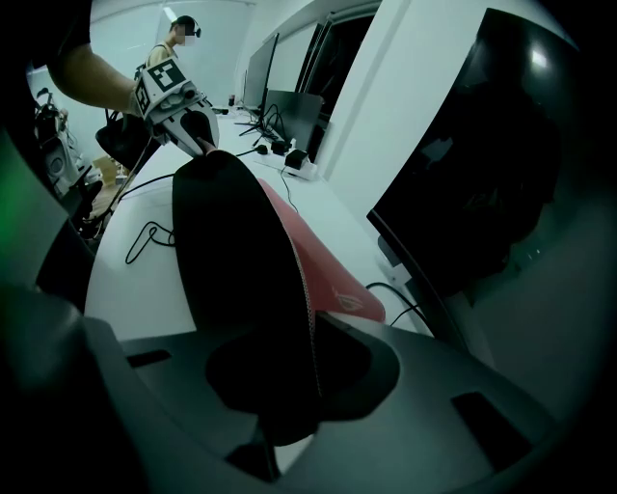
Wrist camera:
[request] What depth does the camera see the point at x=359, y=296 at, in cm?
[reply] 23.3
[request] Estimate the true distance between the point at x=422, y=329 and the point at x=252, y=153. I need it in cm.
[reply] 72.5
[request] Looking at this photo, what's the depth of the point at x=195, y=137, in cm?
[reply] 18.2
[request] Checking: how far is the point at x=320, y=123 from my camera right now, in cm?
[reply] 50.1
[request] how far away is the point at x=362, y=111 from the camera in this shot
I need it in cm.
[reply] 36.8
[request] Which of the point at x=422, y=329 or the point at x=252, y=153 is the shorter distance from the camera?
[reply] point at x=422, y=329
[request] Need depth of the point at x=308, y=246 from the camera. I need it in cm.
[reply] 27.9
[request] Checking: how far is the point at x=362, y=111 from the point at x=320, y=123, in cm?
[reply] 19.3
